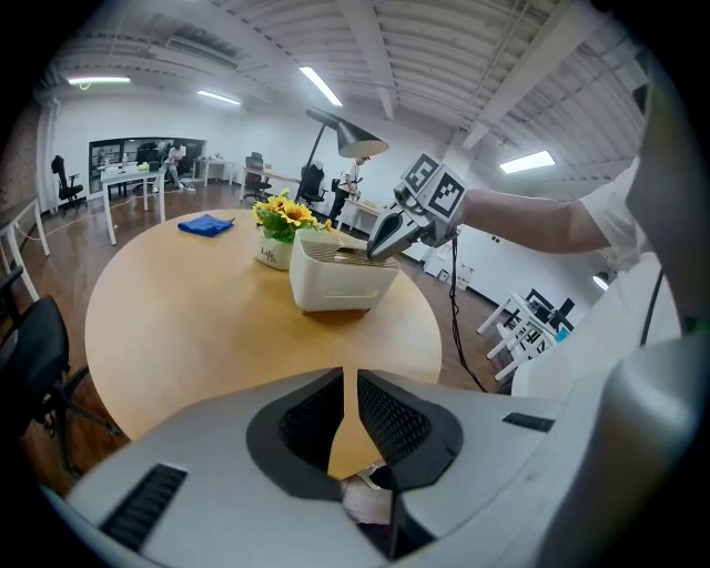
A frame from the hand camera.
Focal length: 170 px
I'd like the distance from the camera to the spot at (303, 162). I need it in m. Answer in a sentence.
The camera is 3.06 m from the spot at (303, 162).

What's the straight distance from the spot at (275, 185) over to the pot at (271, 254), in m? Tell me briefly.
Just about 3.87 m.

